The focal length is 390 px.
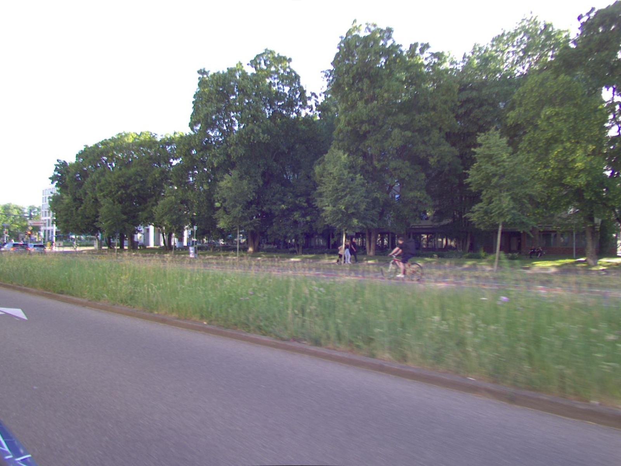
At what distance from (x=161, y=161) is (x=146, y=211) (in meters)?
6.81

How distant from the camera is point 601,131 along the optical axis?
20558 millimetres

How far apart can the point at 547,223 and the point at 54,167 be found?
58278mm

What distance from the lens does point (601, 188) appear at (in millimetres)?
20502

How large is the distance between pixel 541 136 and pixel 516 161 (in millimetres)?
4064

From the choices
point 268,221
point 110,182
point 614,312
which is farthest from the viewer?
point 110,182

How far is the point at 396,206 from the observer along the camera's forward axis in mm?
28661

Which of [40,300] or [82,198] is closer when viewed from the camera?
[40,300]

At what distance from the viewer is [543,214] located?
954 inches

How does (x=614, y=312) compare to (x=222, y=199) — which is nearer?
(x=614, y=312)

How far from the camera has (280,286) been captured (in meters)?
7.39

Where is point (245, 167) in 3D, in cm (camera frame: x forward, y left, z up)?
(3353, 566, 551)

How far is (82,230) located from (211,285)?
152ft

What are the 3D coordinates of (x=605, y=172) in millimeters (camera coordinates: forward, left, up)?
(20712, -15405, 3055)

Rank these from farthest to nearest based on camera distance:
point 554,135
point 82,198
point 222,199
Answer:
point 82,198 → point 222,199 → point 554,135

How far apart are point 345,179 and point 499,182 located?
27.4 feet

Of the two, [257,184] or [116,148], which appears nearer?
[257,184]

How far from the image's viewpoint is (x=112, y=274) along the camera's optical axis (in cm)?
1031

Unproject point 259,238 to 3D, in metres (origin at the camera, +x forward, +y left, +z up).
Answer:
(39.71, 5.23, -0.51)

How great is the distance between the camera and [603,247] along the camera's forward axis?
43.2m

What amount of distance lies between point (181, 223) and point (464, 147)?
2879 cm

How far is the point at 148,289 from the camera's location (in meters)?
7.87

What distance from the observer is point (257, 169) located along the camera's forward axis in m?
35.0
